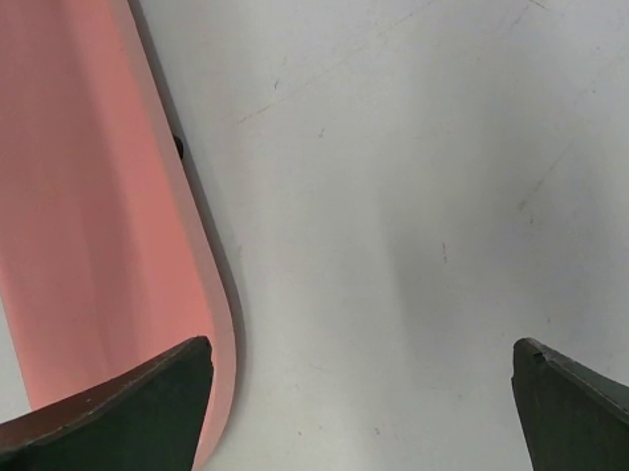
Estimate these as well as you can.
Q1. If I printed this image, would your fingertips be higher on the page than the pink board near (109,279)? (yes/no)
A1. No.

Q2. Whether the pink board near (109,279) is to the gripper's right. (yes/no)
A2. No.

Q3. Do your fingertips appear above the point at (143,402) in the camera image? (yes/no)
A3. Yes.

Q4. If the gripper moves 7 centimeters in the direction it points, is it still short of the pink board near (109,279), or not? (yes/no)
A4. Yes.

